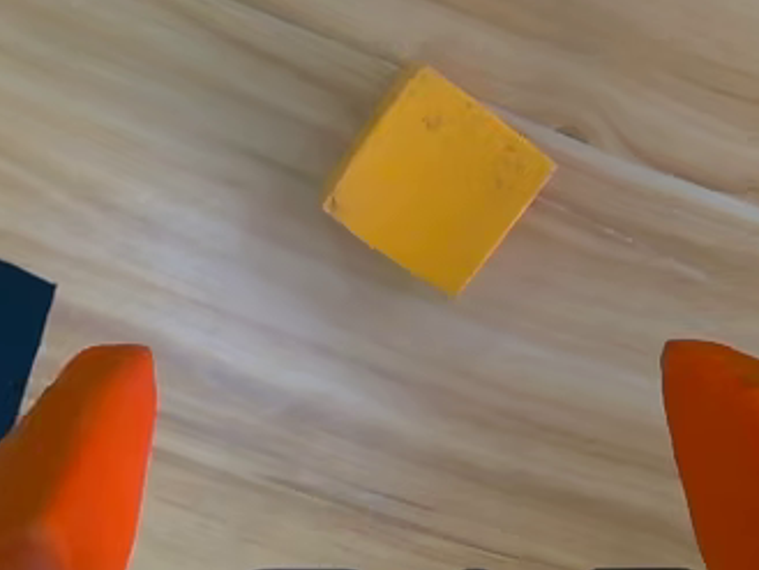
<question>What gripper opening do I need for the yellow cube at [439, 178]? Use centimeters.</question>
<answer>That'd be about 4.0 centimeters.</answer>
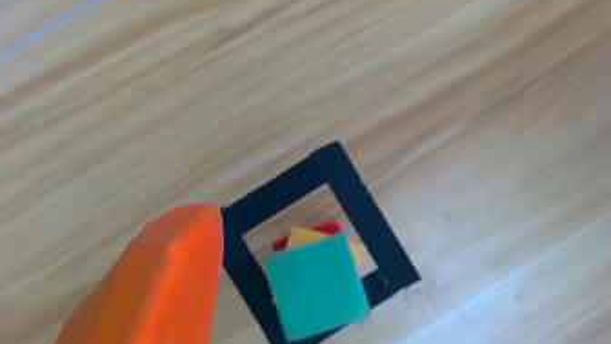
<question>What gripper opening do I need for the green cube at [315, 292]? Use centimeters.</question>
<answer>That'd be about 4.0 centimeters.</answer>
